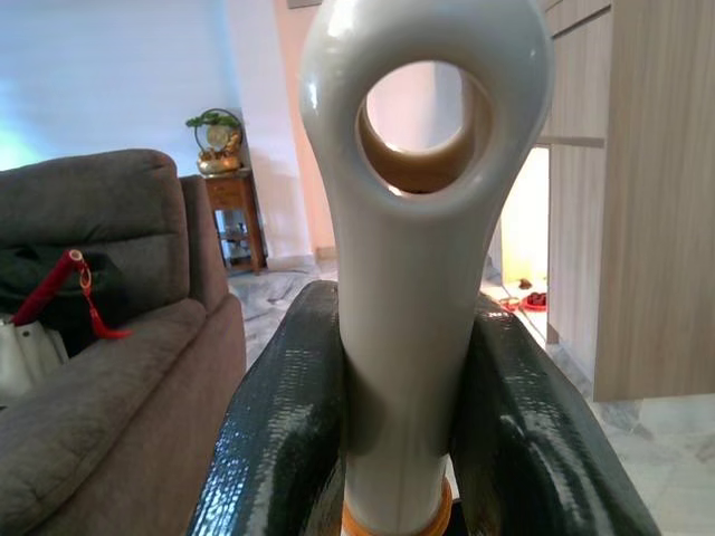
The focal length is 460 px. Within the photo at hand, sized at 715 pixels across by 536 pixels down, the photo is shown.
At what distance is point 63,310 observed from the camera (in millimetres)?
923

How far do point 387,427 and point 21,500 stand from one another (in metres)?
0.710

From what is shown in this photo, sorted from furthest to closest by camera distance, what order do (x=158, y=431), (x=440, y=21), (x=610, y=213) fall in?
(x=610, y=213) > (x=158, y=431) > (x=440, y=21)

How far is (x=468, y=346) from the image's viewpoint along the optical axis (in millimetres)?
68

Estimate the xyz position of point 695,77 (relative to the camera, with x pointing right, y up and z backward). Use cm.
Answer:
(78.1, 43.9, -106.3)

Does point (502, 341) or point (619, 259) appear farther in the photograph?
point (619, 259)

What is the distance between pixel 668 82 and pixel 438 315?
1.309m

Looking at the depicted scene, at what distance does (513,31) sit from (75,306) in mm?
1048

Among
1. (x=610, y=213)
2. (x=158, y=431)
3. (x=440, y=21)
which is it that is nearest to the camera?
(x=440, y=21)

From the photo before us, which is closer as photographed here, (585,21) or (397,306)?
(397,306)

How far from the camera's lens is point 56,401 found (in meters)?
0.796

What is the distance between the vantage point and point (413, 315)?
0.203 feet

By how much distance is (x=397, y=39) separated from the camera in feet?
0.207

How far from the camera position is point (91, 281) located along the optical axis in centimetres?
91.3

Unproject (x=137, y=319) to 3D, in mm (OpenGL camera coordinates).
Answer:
(-485, -118, -985)

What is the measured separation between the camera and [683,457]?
112.2 cm

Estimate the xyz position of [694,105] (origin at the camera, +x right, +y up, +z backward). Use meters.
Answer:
(0.791, 0.380, -1.079)

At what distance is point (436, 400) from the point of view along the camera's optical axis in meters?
0.069

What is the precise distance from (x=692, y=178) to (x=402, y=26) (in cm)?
135.6

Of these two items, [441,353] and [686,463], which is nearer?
[441,353]

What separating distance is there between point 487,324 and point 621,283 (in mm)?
1343

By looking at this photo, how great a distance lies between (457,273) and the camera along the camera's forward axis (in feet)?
0.192

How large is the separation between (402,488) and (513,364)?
1.35 inches
